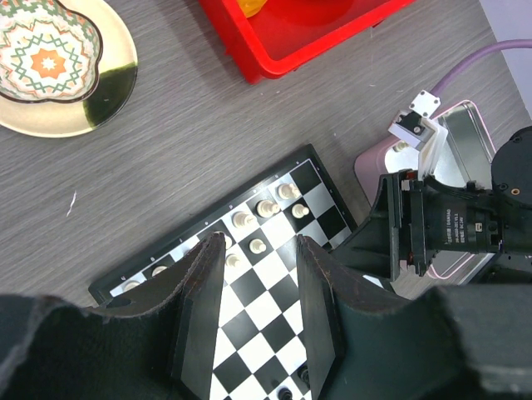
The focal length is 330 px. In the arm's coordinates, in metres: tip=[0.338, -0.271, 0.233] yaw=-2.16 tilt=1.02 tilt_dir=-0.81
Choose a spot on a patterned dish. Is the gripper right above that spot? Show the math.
Patterned dish: at (50, 62)
Where the gripper would land: (193, 238)
Offset right in the image ≈ -0.138 m
Offset up in the image ≈ 0.163 m
Image right, in the arm's axes = (cos(yaw), sin(yaw)) = (cos(-2.16), sin(-2.16)) = (-0.556, -0.831)
Image up, in the arm's axes = (-sin(yaw), cos(yaw)) = (0.831, -0.556)
Move = offset right × image right + offset up × image up = -0.138 × (-0.556, -0.831) + 0.163 × (0.831, -0.556) = (0.212, 0.024) m
Goal = tip + move = (0.338, -0.271) + (0.212, 0.024) = (0.550, -0.247) m
Length of the move = √(0.212² + 0.024²) = 0.213 m
Lined up (within 0.02 m)? 0.213 ≥ 0.02, so no
